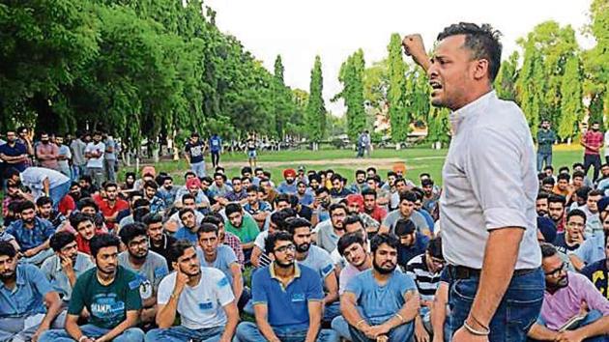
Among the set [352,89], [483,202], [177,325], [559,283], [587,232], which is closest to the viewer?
[483,202]

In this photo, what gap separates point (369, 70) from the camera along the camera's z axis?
6562 centimetres

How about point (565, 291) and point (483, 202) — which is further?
point (565, 291)

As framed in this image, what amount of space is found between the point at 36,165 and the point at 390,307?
32.1 feet

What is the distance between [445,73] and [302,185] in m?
8.52

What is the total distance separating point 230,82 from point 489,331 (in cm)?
3718

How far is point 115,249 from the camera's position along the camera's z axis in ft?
16.1

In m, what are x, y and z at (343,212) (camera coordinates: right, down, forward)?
(0.41, 0.43, 6.93)

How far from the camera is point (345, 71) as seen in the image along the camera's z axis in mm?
53906

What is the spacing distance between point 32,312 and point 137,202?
126 inches

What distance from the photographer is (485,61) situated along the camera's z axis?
5.85ft

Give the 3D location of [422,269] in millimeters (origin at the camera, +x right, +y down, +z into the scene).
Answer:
(949, 787, 5332)

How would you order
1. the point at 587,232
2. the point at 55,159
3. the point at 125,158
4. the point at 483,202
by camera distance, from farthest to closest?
1. the point at 125,158
2. the point at 55,159
3. the point at 587,232
4. the point at 483,202

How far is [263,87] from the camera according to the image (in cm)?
4909

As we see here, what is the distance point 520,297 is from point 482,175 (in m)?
0.35

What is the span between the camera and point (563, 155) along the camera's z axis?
29141mm

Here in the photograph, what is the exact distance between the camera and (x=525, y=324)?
1787 mm

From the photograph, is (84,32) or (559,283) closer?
(559,283)

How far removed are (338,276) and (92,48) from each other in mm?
10034

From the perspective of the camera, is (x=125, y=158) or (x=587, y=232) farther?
(x=125, y=158)

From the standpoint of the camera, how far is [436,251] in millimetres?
5117

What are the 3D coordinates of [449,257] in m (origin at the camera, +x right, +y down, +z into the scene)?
(0.40, 0.24, 1.83)

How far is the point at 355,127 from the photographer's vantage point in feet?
170
